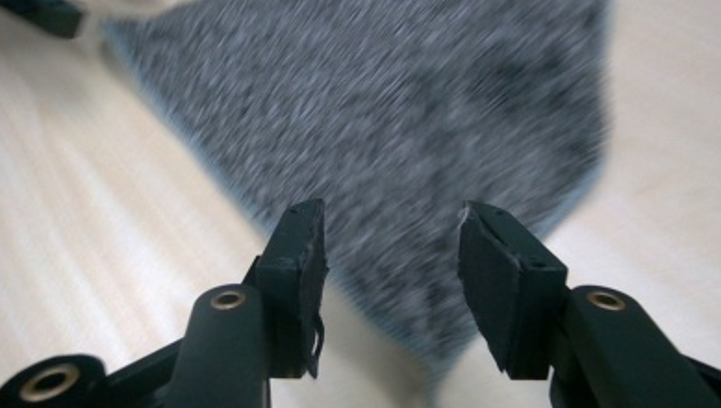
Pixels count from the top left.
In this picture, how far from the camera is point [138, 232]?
0.172 m.
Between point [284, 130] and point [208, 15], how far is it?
0.106 m.
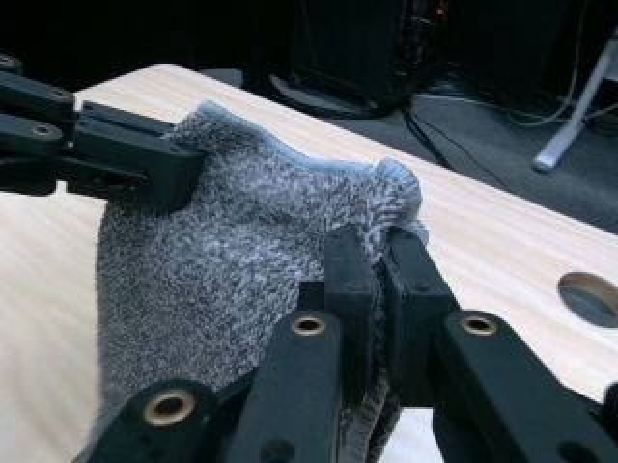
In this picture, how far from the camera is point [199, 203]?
0.137 m.
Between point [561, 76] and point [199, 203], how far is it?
2.034 m.
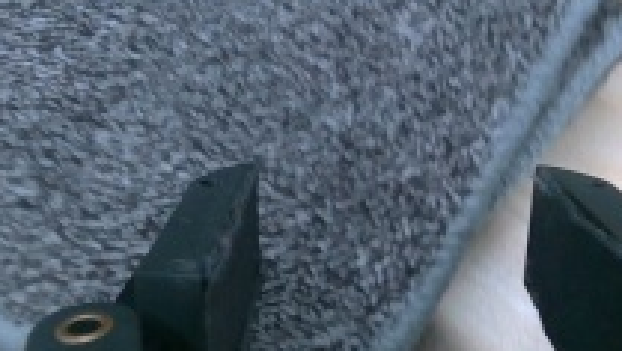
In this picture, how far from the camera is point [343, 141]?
0.121 m.
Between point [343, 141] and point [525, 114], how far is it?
0.034 m.
